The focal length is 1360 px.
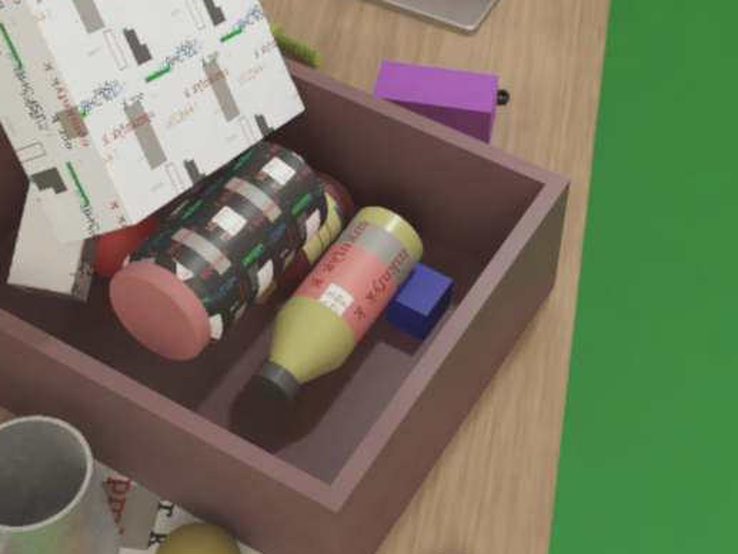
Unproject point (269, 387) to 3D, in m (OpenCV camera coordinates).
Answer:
(-0.067, 0.074, 0.912)

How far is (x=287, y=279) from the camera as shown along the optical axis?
39.66 inches

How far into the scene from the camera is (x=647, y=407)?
6.286 ft

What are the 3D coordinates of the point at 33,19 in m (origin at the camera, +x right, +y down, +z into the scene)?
(-0.195, -0.150, 0.800)

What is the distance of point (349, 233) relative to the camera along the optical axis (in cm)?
96.5

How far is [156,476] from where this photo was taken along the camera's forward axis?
2.965 ft

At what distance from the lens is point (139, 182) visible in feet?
2.771

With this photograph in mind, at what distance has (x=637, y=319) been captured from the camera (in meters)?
2.011

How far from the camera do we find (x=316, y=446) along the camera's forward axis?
0.947 metres

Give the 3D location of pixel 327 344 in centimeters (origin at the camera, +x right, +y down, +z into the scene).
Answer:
(-2.8, 4.6, 91.6)

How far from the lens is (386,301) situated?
0.958 m

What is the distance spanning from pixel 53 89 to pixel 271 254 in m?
0.184

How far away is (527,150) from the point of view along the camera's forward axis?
1120 mm

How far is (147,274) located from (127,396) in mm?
79

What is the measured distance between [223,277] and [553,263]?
258 millimetres
